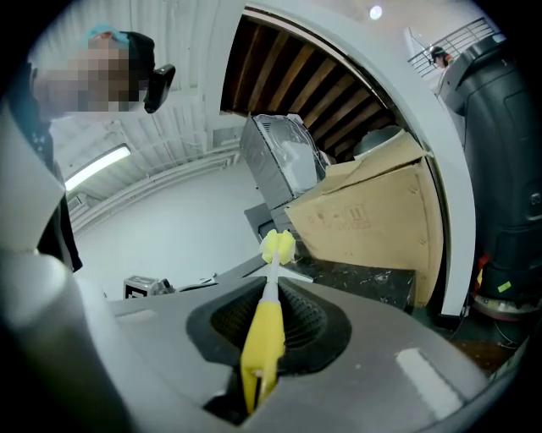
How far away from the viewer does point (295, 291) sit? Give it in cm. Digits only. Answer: 8.2
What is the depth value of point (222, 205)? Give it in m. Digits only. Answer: 2.549
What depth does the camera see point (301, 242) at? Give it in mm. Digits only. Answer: 631
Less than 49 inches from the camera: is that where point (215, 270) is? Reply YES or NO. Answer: NO
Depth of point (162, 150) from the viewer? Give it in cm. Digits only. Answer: 168.2
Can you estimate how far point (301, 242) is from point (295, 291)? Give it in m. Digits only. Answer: 0.572
